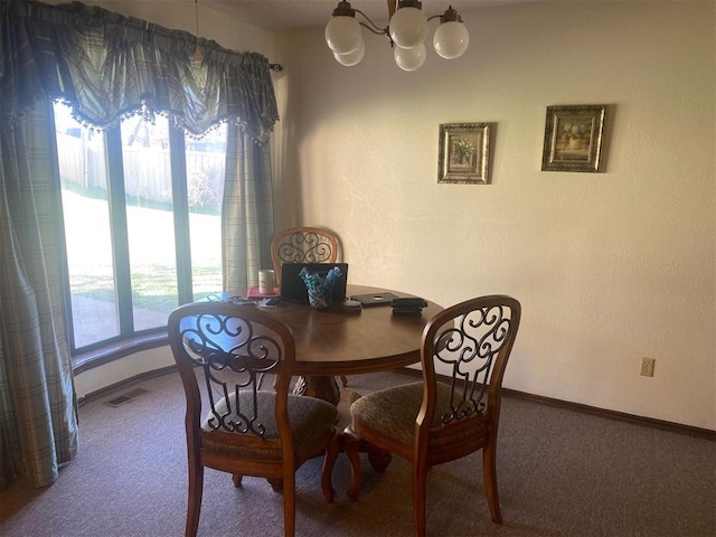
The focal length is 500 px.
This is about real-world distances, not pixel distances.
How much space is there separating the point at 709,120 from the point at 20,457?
11.6 ft

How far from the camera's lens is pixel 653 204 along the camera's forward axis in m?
2.59

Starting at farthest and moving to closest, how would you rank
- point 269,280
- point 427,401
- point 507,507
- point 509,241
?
point 509,241 > point 269,280 > point 507,507 > point 427,401

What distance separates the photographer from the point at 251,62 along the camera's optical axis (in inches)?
126

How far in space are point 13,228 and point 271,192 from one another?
1712 millimetres

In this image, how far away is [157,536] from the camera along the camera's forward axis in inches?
73.0

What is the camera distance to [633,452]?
2479mm

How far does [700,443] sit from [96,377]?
3295 mm

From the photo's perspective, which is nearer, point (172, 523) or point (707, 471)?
point (172, 523)

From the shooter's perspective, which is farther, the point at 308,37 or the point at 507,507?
the point at 308,37

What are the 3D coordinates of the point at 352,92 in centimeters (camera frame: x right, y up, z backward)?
(-3, 117, -331)

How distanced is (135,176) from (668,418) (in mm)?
3352

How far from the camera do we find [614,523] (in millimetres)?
1971

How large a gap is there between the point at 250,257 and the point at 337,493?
181 cm

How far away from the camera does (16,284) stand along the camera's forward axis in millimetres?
2033

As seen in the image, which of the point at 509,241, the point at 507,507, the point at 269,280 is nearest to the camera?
the point at 507,507

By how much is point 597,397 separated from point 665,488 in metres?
0.72

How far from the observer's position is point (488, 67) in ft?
9.44

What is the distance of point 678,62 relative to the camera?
246 cm

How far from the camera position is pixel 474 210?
3037mm

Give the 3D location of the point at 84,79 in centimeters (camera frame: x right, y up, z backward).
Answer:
(-129, 89, -235)

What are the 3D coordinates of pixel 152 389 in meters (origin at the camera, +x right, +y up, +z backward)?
(-1.25, -0.74, -3.04)
